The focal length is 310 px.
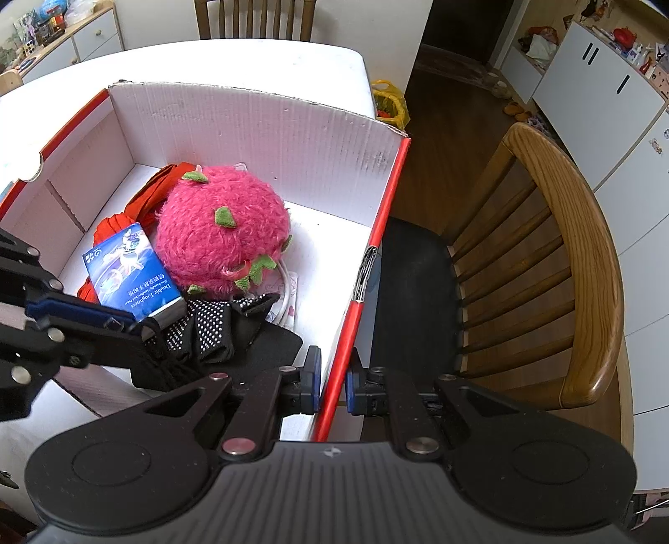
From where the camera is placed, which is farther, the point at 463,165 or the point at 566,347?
the point at 463,165

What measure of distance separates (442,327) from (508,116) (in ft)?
6.721

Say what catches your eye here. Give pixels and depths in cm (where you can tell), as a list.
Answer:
- white cable (284, 293)
- gloves (201, 327): 17.2 cm
- plush (222, 234): 16.9 cm
- wooden chair (564, 251)
- black cable (167, 364)

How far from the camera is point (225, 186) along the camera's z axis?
0.180 meters

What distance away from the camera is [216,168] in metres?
0.190

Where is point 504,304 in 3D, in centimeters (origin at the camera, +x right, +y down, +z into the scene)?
(27.5, 4.5, 45.5)

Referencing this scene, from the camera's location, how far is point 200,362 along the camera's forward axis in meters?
0.169

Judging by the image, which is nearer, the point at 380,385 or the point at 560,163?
the point at 380,385

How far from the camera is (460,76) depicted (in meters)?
1.934

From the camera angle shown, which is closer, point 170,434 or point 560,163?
point 170,434

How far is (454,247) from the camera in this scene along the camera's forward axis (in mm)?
661

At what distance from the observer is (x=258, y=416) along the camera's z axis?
0.064 m

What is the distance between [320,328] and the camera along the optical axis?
0.226m

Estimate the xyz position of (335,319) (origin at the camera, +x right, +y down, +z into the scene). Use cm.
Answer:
(0.0, 3.2, 23.1)

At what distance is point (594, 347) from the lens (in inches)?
9.55

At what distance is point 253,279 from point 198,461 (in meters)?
0.148

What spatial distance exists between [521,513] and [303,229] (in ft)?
0.815

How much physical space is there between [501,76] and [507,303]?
2601 millimetres
